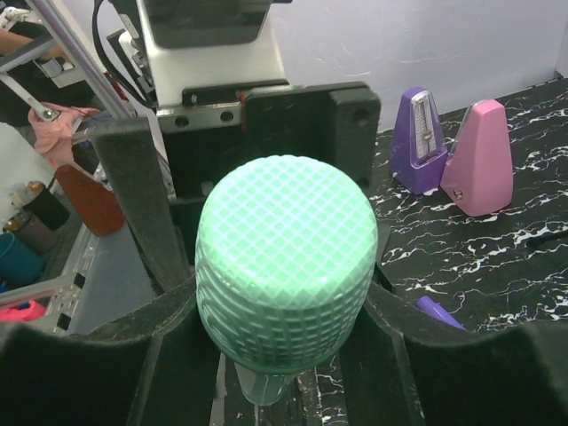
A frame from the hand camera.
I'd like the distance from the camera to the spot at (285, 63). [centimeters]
Roughly 79.9 centimeters.
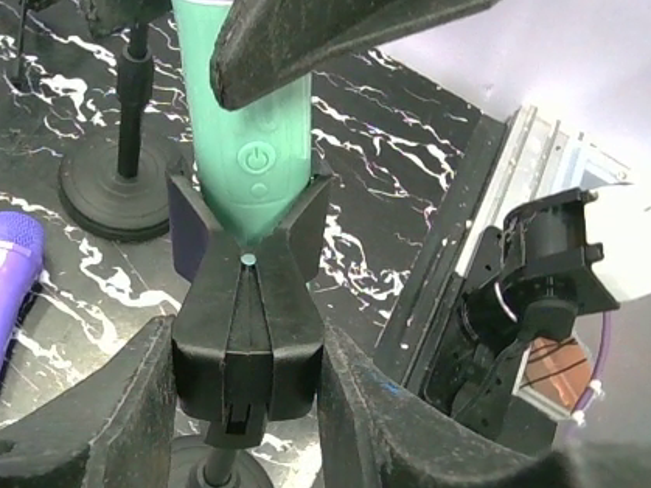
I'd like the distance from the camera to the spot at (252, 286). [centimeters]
Roughly 14.4 centimeters.
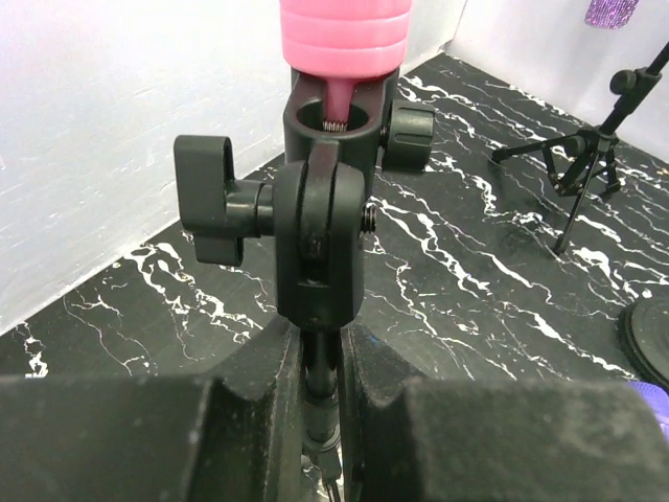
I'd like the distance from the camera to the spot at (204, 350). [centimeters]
Roughly 34.3 centimeters.
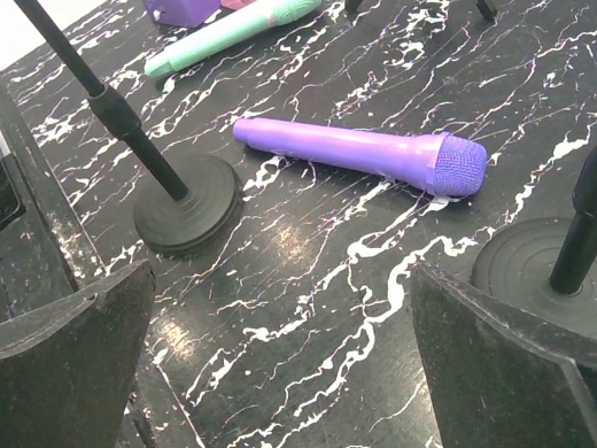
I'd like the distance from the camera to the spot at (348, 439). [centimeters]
Roughly 29.2 centimeters.
